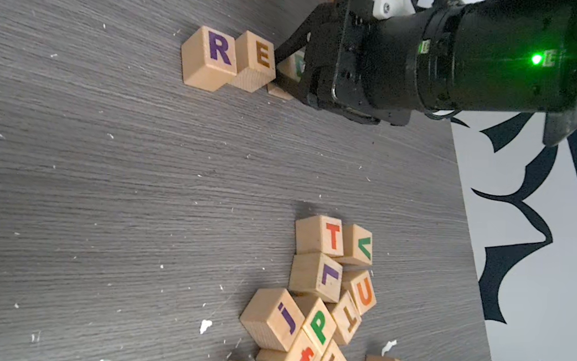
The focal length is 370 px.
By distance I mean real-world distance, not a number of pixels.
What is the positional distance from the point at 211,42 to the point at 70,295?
0.608 feet

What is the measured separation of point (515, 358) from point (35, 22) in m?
0.770

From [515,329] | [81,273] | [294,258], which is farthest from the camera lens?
[515,329]

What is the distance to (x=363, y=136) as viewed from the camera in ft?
1.555

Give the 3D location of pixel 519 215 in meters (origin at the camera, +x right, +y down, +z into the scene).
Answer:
(0.365, 0.058, 0.700)

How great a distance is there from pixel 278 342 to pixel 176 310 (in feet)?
0.245

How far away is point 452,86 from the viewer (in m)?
0.231

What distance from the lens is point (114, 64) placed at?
0.766ft

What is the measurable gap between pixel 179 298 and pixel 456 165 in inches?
23.02

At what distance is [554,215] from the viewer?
0.673m

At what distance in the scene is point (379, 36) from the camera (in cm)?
25.8

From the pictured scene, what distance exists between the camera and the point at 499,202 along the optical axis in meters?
0.721

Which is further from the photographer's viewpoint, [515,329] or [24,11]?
[515,329]

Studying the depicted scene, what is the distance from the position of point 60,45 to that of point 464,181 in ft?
2.353

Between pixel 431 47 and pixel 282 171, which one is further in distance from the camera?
pixel 282 171

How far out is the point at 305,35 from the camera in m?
0.290

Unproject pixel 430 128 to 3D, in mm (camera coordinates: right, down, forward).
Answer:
(210, -72, 645)

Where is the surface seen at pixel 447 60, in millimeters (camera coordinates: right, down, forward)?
(81, -59, 227)

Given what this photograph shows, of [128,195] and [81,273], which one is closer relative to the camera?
[81,273]

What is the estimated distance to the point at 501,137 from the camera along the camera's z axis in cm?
74.0

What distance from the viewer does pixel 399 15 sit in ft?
0.856

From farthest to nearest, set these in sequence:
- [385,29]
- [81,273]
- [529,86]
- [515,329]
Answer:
[515,329] → [385,29] → [529,86] → [81,273]

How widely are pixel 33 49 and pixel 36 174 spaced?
0.070 metres
